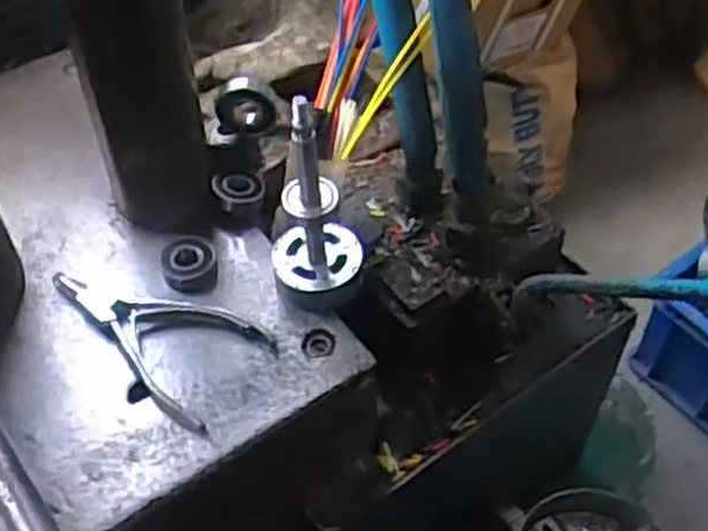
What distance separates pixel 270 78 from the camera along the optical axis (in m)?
0.743

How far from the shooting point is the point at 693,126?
1.305 meters

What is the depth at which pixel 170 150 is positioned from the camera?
0.539m

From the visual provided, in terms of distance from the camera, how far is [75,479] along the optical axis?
1.471 feet

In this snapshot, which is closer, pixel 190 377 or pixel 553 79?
pixel 190 377

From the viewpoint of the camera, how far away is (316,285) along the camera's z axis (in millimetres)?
515

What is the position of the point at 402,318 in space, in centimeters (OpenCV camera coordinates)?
(3.5, 3.8, 63.5)

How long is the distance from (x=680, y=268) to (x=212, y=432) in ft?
2.156

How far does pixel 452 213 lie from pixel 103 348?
269 mm

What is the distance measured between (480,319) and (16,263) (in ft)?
1.071

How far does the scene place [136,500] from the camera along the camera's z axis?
1.450ft

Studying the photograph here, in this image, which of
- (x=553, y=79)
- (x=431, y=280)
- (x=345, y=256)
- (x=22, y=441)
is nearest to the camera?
(x=22, y=441)

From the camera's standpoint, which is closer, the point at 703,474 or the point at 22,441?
the point at 22,441

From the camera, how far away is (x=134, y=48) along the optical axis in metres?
0.476

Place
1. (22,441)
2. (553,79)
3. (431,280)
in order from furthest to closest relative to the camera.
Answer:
1. (553,79)
2. (431,280)
3. (22,441)

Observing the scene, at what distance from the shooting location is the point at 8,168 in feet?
1.965

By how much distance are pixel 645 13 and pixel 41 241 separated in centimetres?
105.1

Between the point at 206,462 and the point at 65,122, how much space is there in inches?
11.51

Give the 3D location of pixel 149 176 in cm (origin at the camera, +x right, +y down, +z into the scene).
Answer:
(-12.6, -5.5, 54.2)

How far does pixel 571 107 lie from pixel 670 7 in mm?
365

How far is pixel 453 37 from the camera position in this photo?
1.738 ft

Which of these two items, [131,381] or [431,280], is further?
[431,280]

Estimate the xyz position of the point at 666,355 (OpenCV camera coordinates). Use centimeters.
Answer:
(35.0, 10.1, 97.9)
